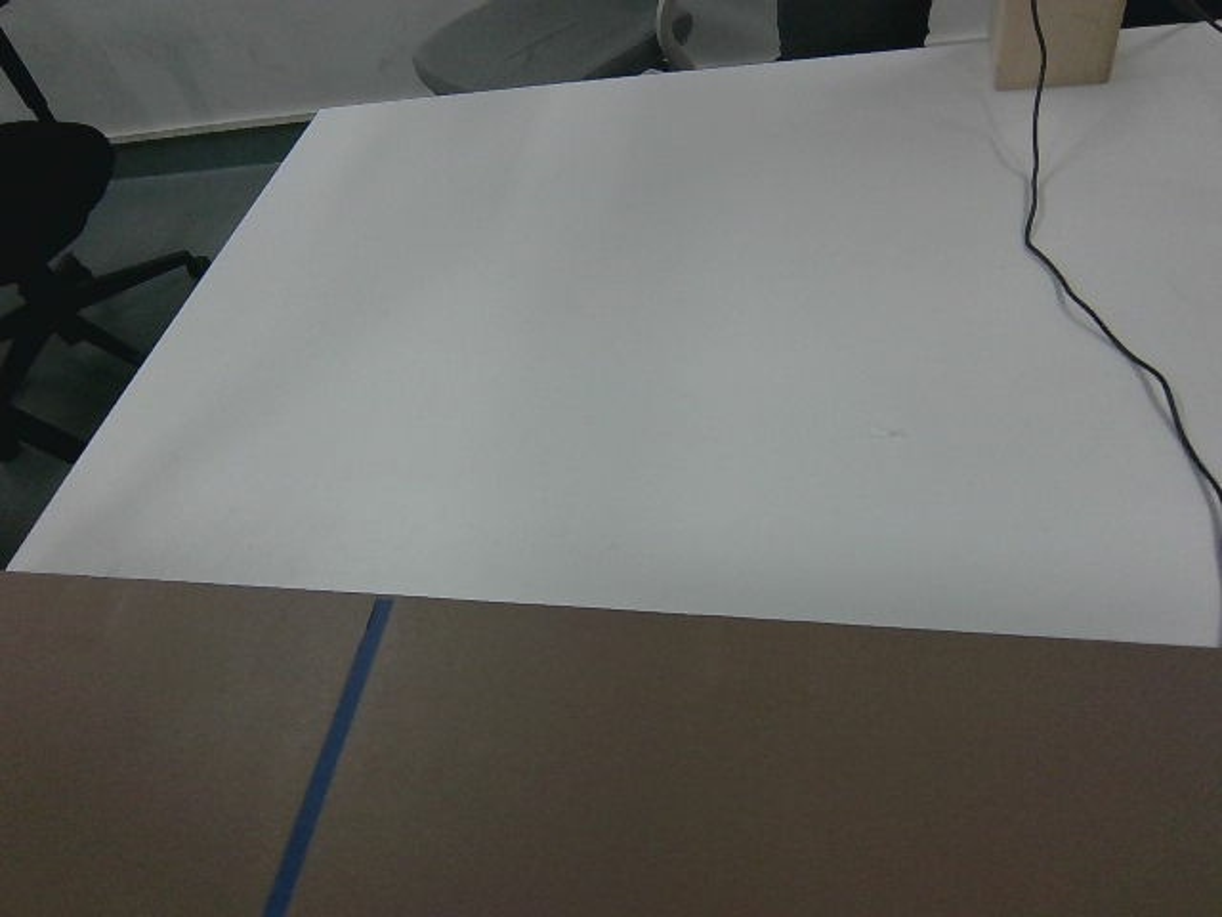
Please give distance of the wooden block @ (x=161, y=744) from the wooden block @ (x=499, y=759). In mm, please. 158 mm
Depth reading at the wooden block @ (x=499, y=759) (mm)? 360 mm
